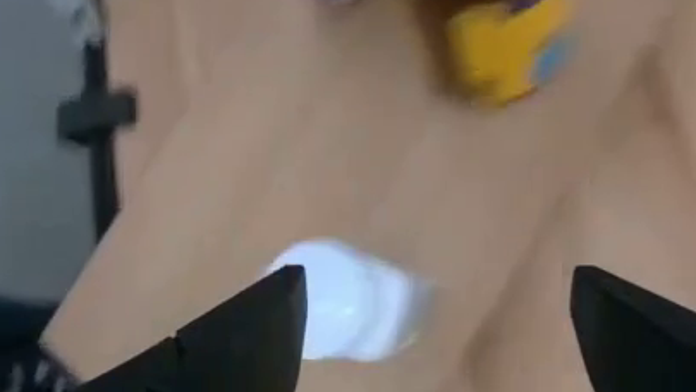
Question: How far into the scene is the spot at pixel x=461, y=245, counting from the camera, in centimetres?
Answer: 25.7 cm

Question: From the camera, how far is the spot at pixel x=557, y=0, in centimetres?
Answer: 19.5 cm

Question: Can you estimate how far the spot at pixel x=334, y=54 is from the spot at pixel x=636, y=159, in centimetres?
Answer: 16.9 cm

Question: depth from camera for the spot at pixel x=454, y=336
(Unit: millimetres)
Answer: 251 mm

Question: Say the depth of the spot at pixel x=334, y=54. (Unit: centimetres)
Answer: 29.4 cm

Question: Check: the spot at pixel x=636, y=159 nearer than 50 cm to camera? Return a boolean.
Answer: True

